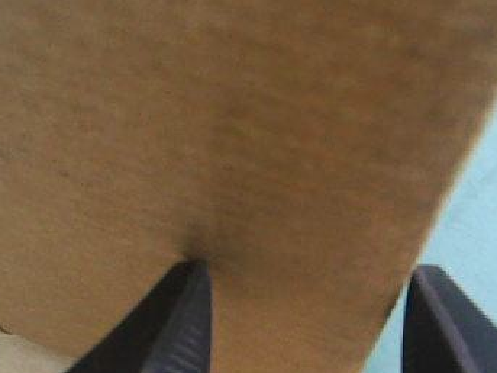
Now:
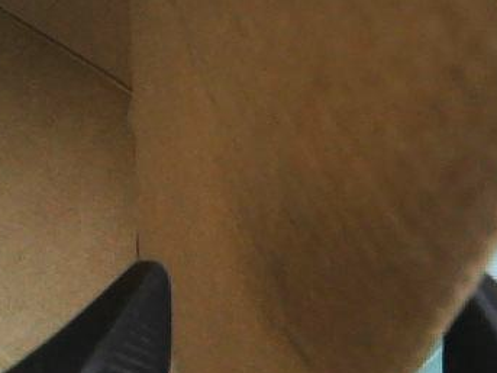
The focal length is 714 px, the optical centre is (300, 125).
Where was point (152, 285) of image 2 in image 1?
on the gripper
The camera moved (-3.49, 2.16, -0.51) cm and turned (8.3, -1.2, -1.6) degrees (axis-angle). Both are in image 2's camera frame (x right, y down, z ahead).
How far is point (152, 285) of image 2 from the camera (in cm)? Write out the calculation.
Match in image 1: it moves with the camera, so can't triangulate
Depth by eye ≈ 10.7 cm
